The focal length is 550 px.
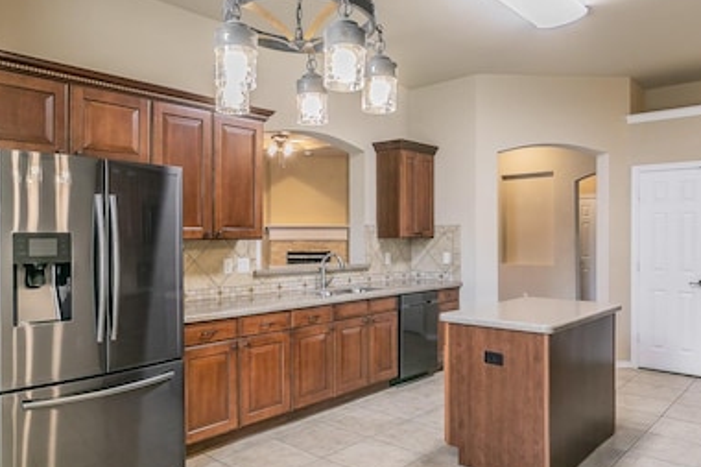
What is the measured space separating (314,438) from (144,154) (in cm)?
216

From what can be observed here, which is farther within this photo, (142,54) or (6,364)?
(142,54)

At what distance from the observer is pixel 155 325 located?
9.46ft

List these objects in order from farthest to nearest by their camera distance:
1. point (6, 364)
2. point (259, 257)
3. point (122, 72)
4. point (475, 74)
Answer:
point (475, 74)
point (259, 257)
point (122, 72)
point (6, 364)

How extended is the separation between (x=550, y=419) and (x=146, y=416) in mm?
2119

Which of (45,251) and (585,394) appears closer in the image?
(45,251)

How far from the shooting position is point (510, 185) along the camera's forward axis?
322 inches

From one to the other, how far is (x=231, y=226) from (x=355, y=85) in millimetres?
2042

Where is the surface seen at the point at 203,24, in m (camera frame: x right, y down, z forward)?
(-1.11, -1.57, 4.13)

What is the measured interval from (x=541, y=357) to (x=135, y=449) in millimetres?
2159

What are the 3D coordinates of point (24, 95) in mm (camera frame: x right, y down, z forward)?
(-1693, -718, 2831)

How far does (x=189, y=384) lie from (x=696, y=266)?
4635mm

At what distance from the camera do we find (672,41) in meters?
4.57

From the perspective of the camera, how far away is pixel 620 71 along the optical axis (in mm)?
5351

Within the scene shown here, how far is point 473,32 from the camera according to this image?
435cm

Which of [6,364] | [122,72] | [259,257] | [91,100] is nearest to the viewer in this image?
[6,364]

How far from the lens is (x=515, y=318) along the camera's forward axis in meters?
3.09

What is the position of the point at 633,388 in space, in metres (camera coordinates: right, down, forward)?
(2.49, 1.37, 4.84)

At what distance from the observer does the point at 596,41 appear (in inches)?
179

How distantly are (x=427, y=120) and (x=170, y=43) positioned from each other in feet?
9.56

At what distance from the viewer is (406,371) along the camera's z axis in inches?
195

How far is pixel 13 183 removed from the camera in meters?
2.38

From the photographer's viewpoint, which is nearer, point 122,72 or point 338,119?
point 122,72
